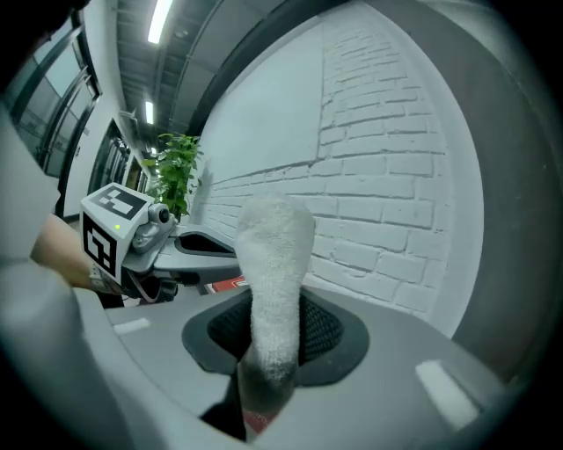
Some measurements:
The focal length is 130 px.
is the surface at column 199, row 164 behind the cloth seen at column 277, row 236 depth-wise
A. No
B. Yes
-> B
